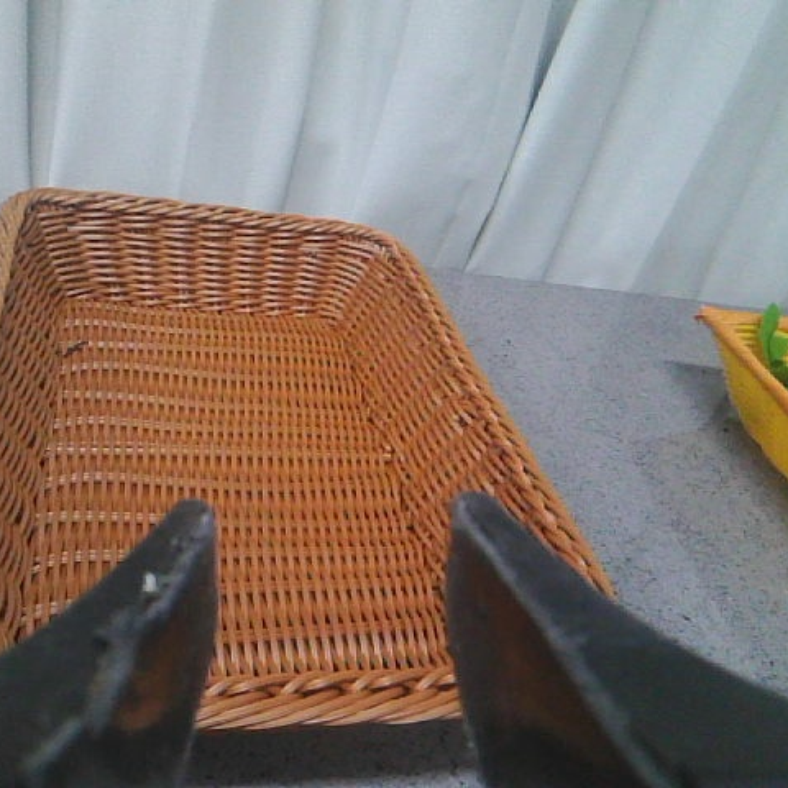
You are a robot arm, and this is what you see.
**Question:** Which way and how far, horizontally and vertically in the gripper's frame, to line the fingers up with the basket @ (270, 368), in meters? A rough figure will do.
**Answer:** Go 0.03 meters to the left and 0.10 meters down.

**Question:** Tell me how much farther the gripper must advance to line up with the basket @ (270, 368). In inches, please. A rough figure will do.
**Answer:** Still 13 inches.

